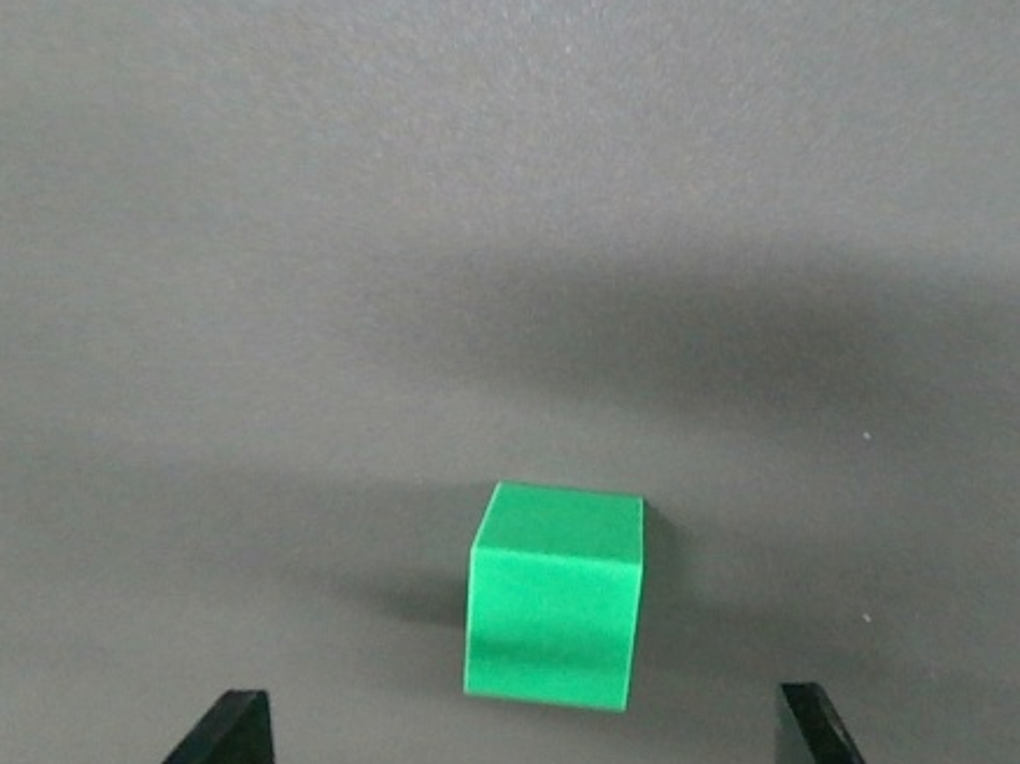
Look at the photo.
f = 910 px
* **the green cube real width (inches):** 1.3
